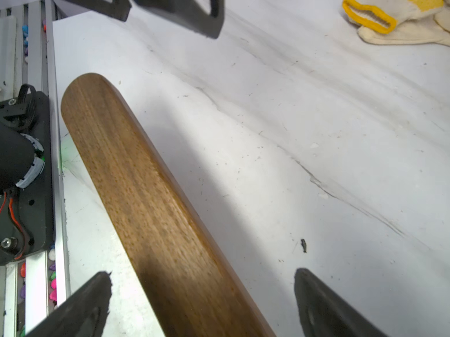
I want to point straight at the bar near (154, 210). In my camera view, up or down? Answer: Up.
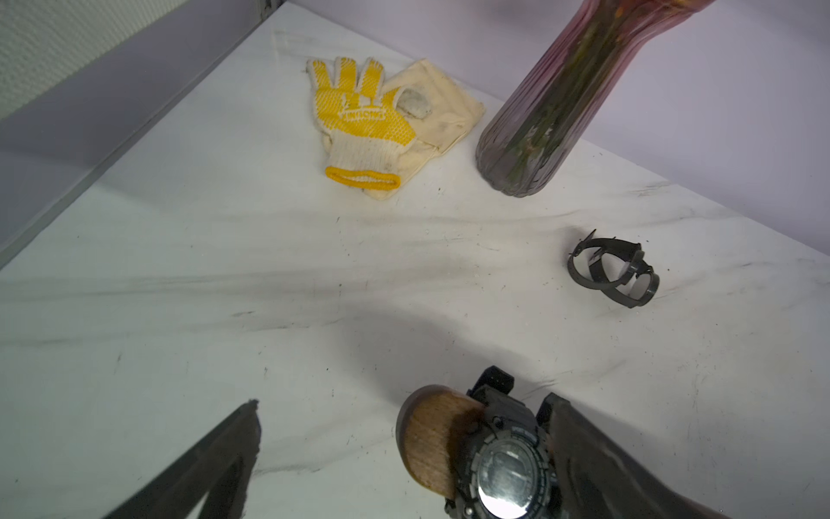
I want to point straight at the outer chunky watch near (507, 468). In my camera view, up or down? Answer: Down.
